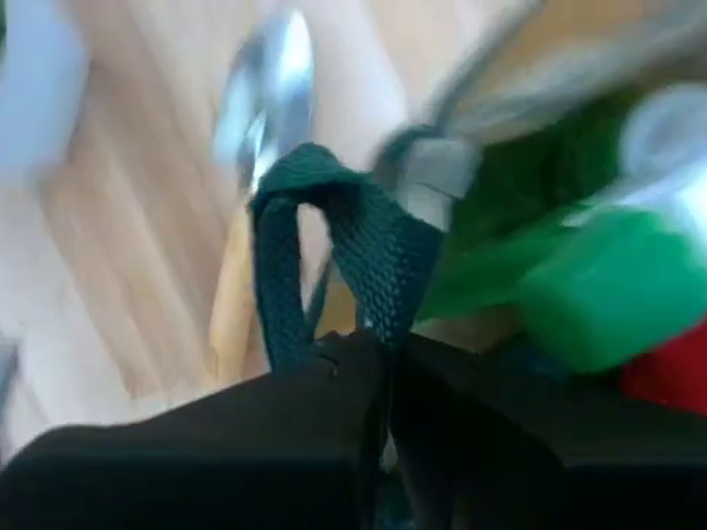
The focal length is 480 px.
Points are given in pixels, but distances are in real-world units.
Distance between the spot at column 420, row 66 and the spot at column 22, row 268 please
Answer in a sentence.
The spot at column 420, row 66 and the spot at column 22, row 268 sit about 207 millimetres from each other.

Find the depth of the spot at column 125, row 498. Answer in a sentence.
Relative to the camera, the spot at column 125, row 498 sits at a depth of 35 millimetres.

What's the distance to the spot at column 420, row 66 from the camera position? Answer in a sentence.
Looking through the camera, the spot at column 420, row 66 is about 213 millimetres away.

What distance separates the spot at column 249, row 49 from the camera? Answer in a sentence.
Measured from the camera, the spot at column 249, row 49 is 212 millimetres away.

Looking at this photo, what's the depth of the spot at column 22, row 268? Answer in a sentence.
Along the camera's viewing axis, the spot at column 22, row 268 is 221 millimetres out.

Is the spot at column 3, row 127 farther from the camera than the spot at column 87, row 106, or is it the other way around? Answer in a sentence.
Of the spot at column 3, row 127 and the spot at column 87, row 106, the one sitting further away is the spot at column 87, row 106.

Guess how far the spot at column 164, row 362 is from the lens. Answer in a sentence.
Along the camera's viewing axis, the spot at column 164, row 362 is 225 millimetres out.

